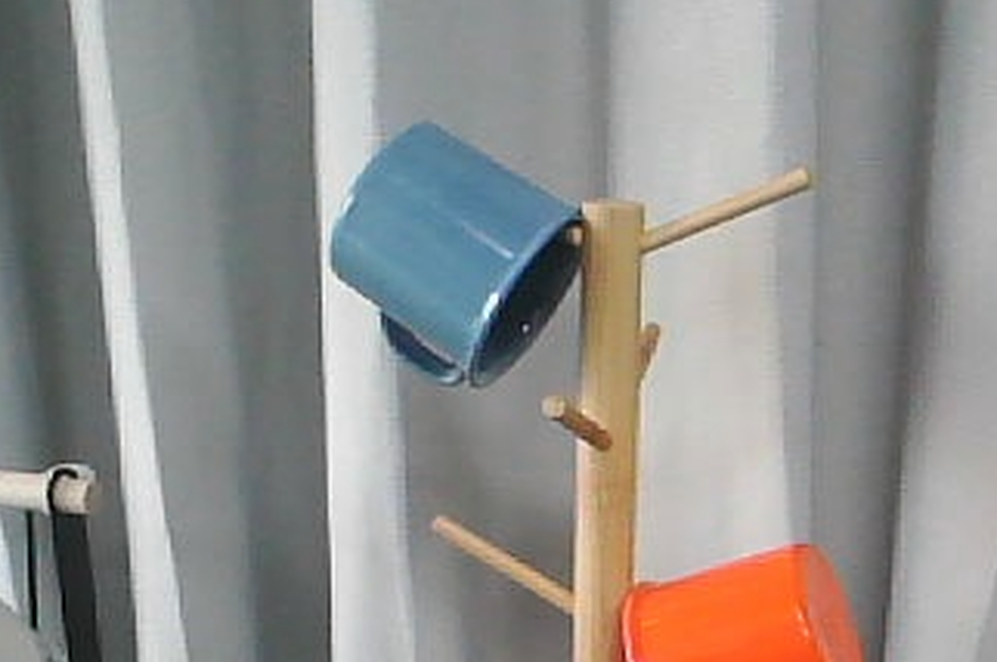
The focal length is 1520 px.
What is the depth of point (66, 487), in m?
0.579
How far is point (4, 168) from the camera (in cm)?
71.3
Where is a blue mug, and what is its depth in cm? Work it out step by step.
Location: (450, 242)
Opposite edges: (352, 202), (546, 317)
Size in pixels = √((546 - 352)² + (317 - 202)²) = 226 px
Real size ≈ 8.1 cm
Depth = focal length · real size / size in pixels = 1520 · 8.1 / 226 = 54.5 cm
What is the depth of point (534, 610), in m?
0.751
